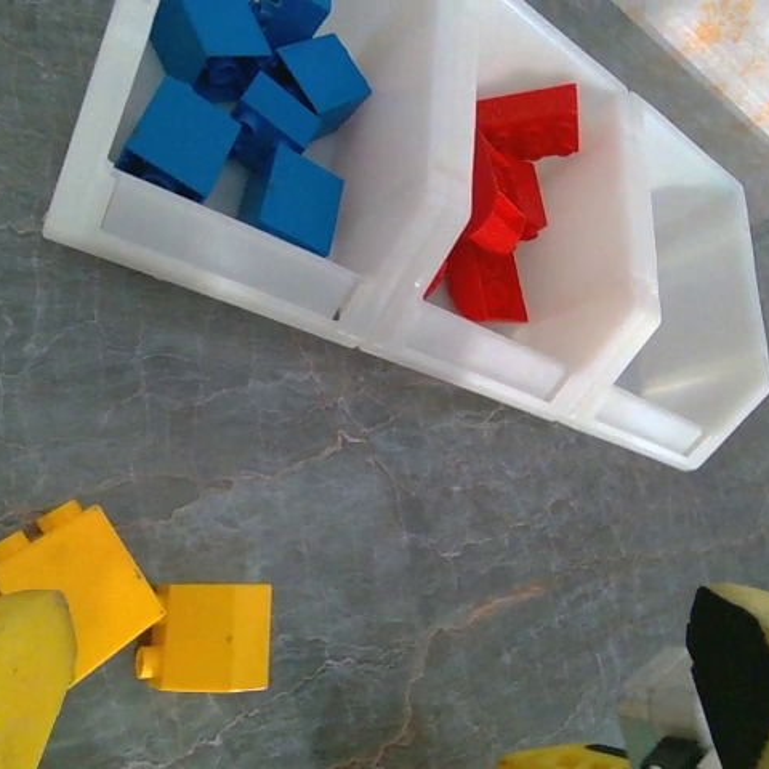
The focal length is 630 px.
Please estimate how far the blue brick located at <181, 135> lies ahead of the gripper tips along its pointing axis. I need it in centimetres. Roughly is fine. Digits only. 17
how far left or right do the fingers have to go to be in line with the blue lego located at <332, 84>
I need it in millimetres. left 21
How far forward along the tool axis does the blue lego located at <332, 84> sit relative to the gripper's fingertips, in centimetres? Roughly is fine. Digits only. 24
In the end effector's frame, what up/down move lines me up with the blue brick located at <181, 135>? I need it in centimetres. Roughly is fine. up 5
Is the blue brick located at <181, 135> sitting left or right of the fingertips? left
